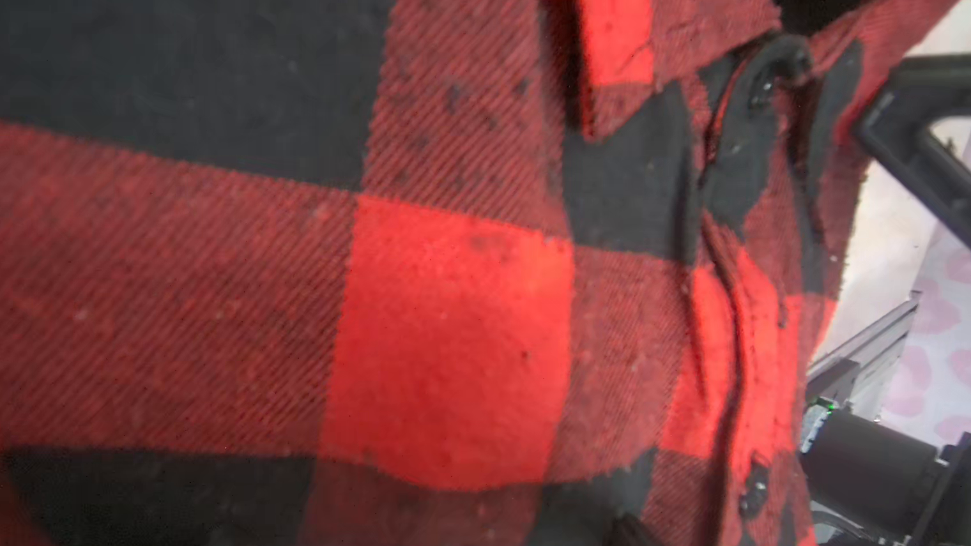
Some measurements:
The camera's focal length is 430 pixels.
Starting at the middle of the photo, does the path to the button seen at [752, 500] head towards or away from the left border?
away from
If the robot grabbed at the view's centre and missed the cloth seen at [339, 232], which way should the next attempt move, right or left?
left
